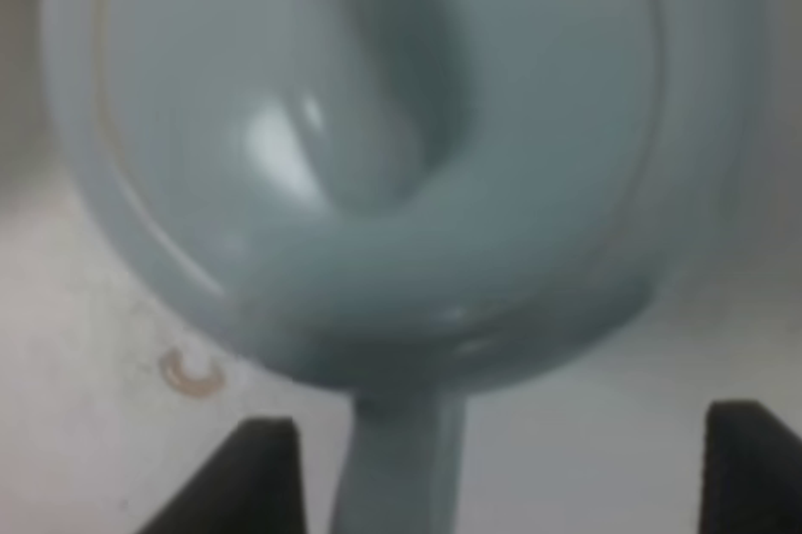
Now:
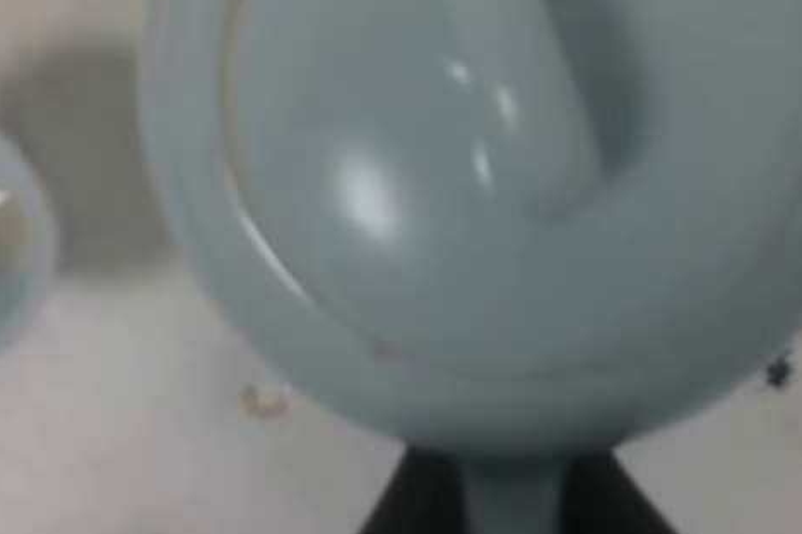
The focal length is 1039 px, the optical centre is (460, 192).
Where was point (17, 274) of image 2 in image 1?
out of view
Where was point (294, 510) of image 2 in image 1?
hidden
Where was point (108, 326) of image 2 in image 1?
out of view
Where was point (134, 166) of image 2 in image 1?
out of view
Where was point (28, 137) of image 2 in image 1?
out of view
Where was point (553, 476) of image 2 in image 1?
on the gripper
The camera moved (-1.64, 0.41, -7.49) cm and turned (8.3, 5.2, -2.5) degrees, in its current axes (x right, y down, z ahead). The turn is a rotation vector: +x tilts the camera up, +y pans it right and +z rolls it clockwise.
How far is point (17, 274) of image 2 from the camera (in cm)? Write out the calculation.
In image 1: out of view, so can't triangulate
Estimated depth ≈ 23.1 cm
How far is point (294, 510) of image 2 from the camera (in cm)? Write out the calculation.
In image 1: hidden, so can't triangulate
Estimated depth ≈ 24.5 cm
